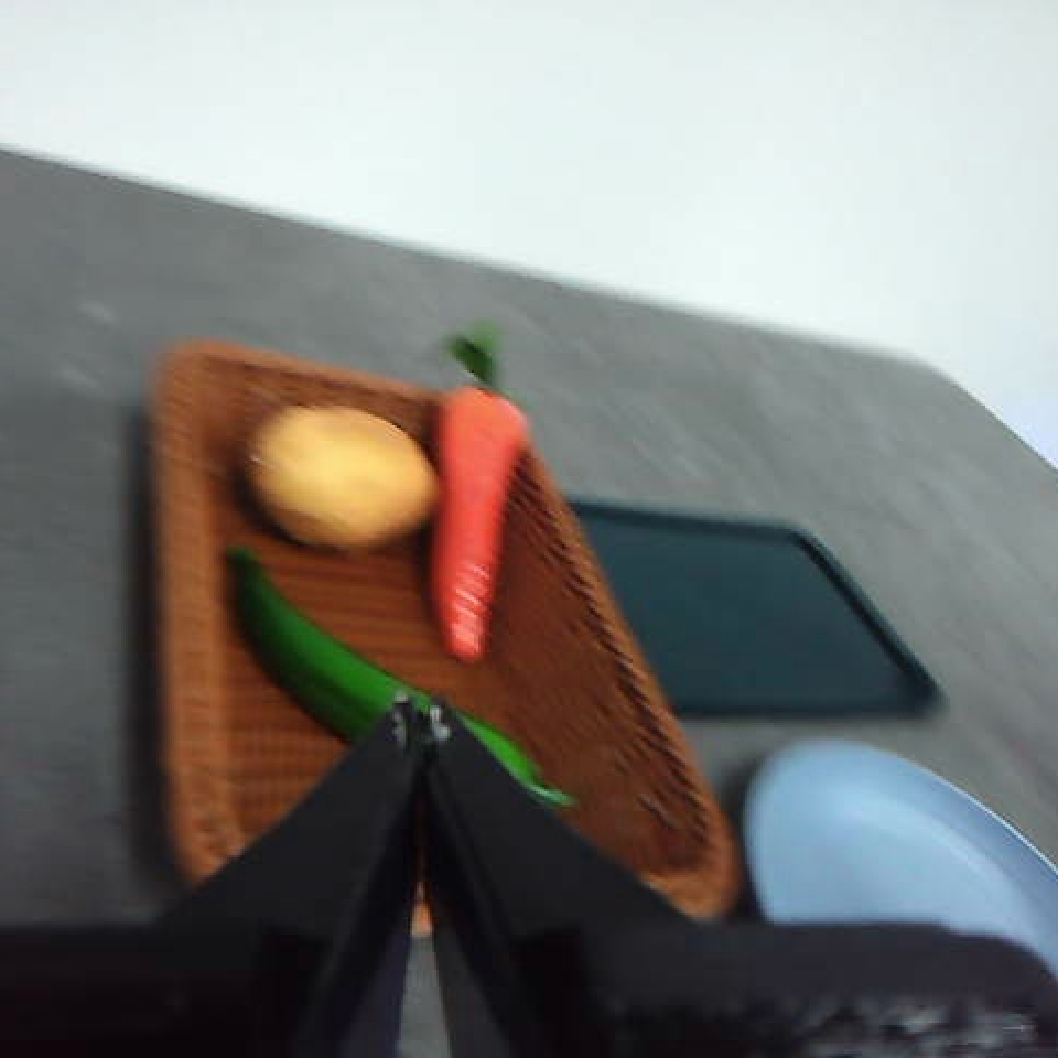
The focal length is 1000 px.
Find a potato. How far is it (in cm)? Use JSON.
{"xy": [342, 474], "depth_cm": 42.6}
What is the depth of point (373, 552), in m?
0.475
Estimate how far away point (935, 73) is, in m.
0.871
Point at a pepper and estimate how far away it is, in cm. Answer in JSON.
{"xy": [327, 668], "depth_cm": 37.5}
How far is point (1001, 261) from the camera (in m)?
1.067
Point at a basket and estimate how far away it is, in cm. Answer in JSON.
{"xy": [195, 730], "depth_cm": 29.6}
